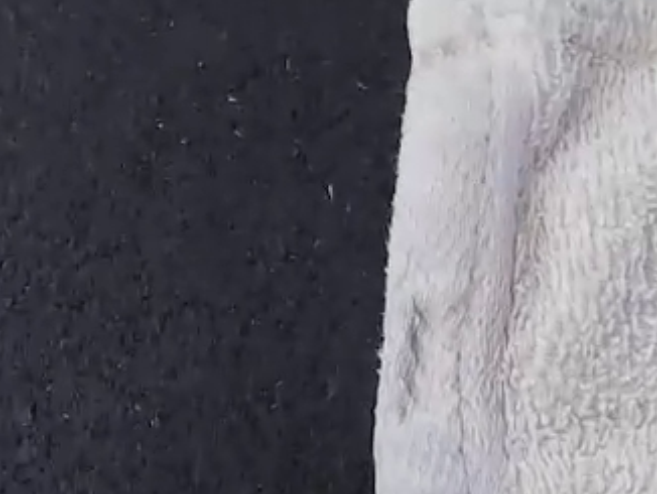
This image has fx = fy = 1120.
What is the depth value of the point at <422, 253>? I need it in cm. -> 15.8
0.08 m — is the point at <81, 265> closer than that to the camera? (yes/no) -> no
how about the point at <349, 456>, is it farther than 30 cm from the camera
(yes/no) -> no
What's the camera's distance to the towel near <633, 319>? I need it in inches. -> 6.1
